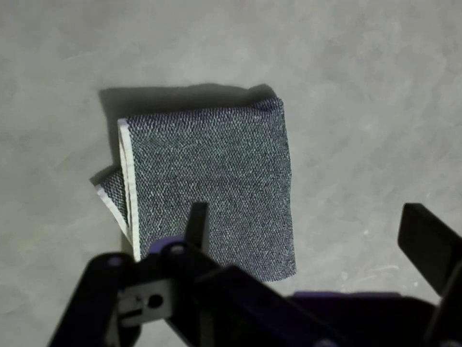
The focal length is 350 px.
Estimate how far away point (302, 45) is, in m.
0.41
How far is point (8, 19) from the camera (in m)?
0.31
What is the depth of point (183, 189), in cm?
40.7
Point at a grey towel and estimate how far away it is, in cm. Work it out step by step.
Pixel: (207, 155)
Endpoints: (111, 209), (290, 187)
Span in pixels = sqrt((290 - 111)^2 + (209 - 187)^2) = 180 px
Actual span ≈ 21.3 cm
Depth = focal length * actual span / span in pixels = 350 * 21.3 / 180 = 41.4 cm
